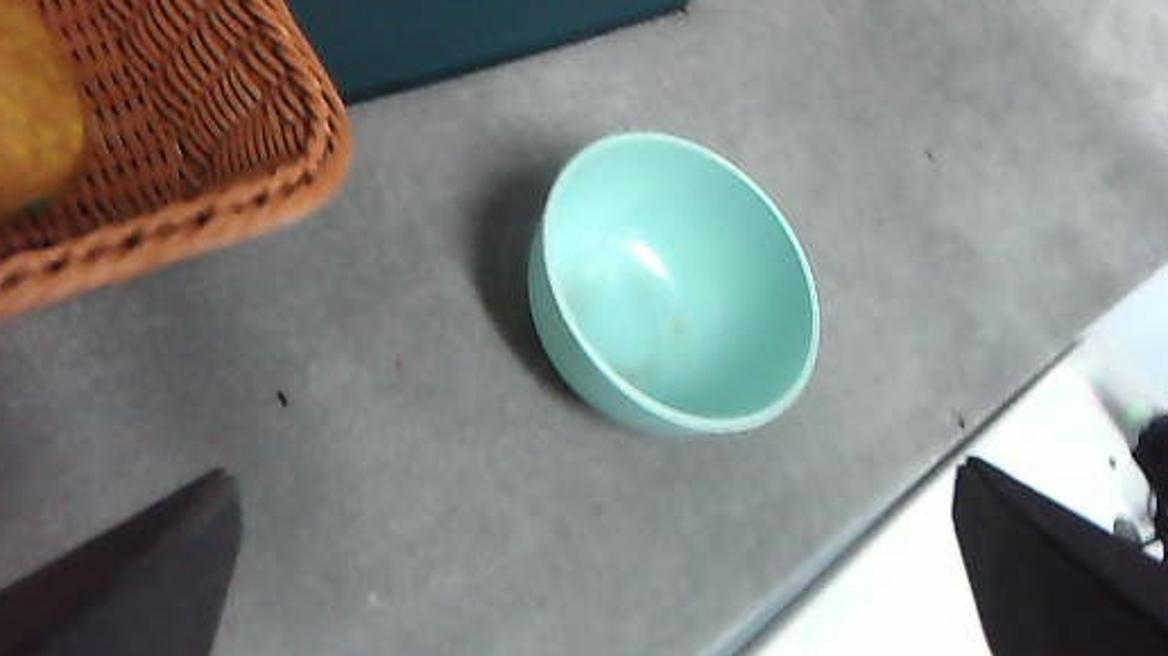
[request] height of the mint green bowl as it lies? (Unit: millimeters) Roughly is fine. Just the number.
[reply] 55
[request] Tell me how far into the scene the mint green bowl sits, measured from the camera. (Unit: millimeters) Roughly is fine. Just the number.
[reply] 431
